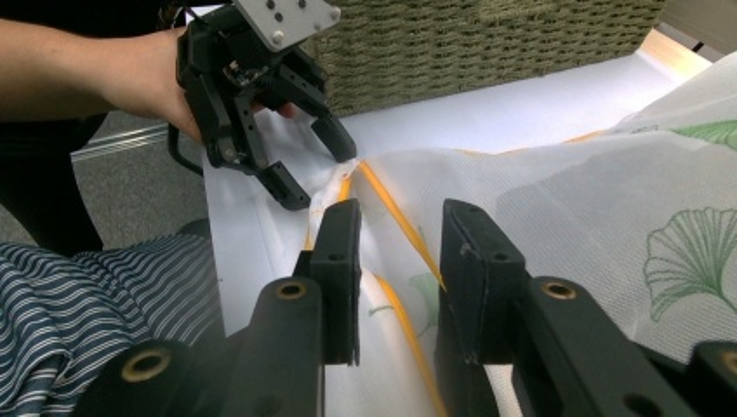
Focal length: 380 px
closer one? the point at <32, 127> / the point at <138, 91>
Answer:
the point at <138, 91>
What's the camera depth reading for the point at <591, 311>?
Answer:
about 2.5 inches
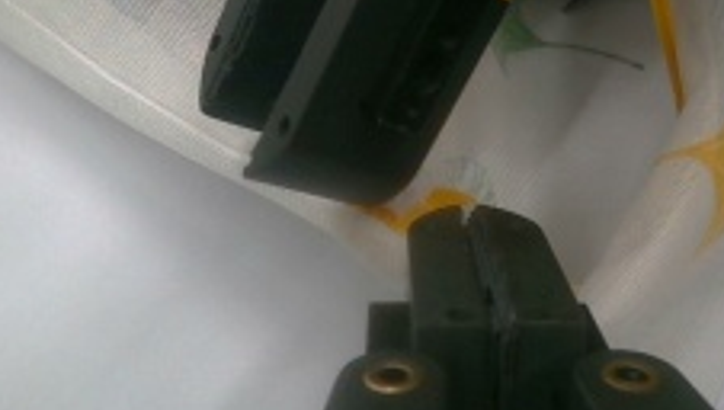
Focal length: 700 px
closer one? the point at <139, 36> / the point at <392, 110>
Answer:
the point at <392, 110>
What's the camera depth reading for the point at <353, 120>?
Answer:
about 4.2 inches
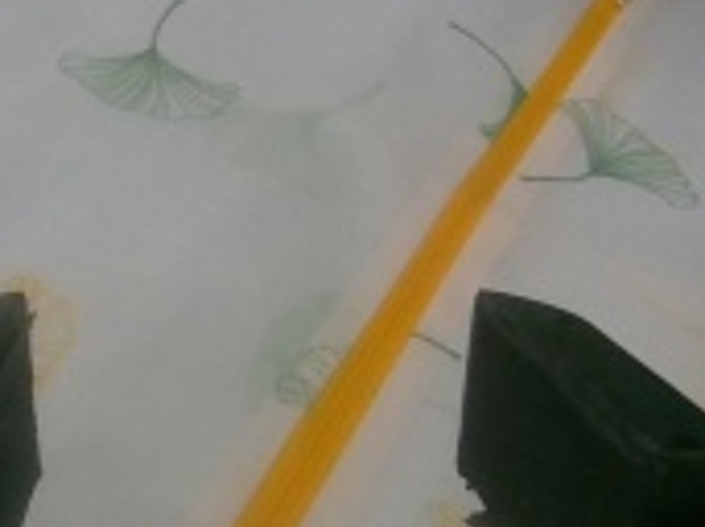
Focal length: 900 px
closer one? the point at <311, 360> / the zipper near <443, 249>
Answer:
the point at <311, 360>
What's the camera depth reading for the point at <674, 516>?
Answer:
about 3.0 inches
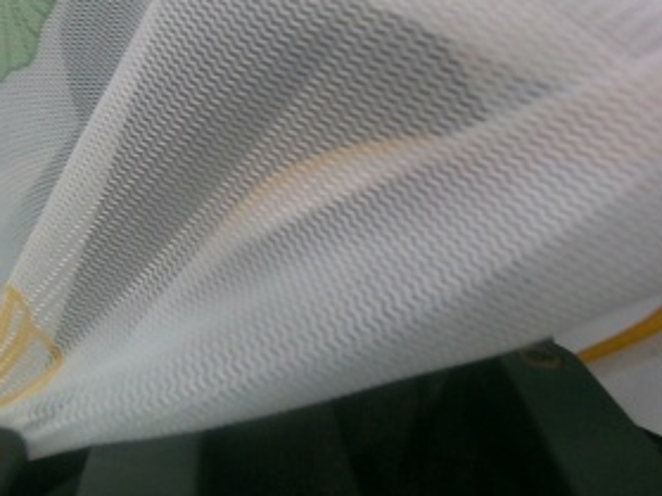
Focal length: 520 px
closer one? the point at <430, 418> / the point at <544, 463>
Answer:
the point at <544, 463>
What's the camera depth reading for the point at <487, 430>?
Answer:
about 3.1 inches
